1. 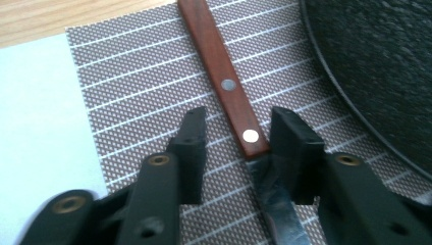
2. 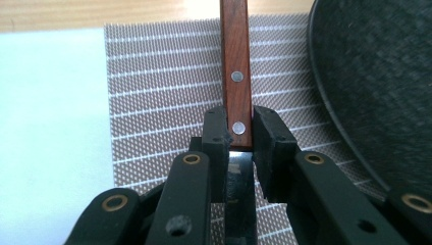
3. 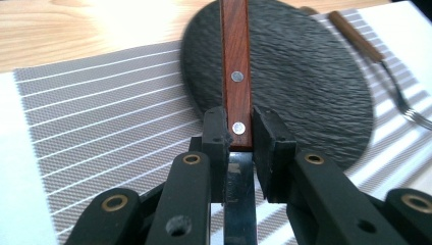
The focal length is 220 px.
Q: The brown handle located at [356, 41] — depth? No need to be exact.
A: approx. 30cm
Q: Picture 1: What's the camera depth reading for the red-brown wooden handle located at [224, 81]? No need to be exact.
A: approx. 11cm
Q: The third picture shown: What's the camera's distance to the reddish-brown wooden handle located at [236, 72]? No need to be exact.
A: approx. 10cm
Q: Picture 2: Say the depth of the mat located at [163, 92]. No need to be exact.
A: approx. 13cm
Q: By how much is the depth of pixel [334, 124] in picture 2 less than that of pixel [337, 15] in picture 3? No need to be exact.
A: 21cm
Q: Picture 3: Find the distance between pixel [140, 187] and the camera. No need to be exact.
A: approx. 16cm
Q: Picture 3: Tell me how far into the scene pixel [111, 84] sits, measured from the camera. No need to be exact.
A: approx. 19cm
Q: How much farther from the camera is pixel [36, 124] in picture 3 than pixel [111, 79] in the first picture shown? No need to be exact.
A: 4cm
